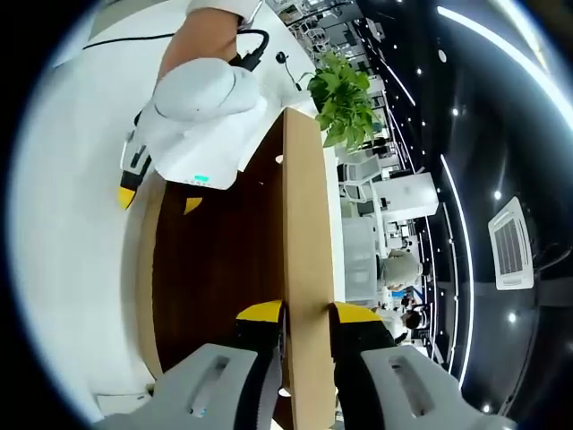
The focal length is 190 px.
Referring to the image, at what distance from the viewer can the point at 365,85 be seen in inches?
17.17

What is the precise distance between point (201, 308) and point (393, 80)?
671.6 cm

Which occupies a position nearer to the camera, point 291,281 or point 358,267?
point 291,281

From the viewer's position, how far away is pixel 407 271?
205.0 cm

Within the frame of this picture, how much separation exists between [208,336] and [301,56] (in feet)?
5.220

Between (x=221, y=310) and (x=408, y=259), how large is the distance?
245.8cm

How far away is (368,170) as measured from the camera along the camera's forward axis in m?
2.317

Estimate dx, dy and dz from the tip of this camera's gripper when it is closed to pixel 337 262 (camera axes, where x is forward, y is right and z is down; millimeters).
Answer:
(692, 165, 137)

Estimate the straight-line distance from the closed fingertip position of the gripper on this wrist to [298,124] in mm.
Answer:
151

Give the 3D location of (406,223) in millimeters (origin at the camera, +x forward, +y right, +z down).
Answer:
(5034, 3286, 111)

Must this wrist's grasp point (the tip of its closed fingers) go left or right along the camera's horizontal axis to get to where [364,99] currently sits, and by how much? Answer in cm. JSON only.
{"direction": "right", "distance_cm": 20.6}

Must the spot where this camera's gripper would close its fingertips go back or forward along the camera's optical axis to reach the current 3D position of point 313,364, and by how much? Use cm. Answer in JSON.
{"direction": "back", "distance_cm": 2.6}

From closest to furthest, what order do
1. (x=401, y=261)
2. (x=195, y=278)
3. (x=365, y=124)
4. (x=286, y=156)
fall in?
1. (x=286, y=156)
2. (x=195, y=278)
3. (x=365, y=124)
4. (x=401, y=261)

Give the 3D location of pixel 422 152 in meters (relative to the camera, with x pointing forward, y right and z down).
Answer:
(4.404, 3.625, -1.952)

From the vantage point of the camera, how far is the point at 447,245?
387.2cm

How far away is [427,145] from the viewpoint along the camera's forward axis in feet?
13.141

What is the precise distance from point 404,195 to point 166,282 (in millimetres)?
5479

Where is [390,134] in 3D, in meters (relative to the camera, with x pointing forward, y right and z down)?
(5.154, 3.011, -2.744)

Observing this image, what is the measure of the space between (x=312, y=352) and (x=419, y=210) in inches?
218.76

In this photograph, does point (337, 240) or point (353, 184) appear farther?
point (353, 184)

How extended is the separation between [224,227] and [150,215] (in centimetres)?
12.3

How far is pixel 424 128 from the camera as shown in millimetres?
3800

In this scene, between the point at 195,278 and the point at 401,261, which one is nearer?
the point at 195,278

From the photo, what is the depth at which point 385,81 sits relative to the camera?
182.14 inches

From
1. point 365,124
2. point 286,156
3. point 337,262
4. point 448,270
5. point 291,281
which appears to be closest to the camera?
point 291,281

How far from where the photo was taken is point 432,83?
2539 millimetres

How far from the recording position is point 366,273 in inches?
35.40
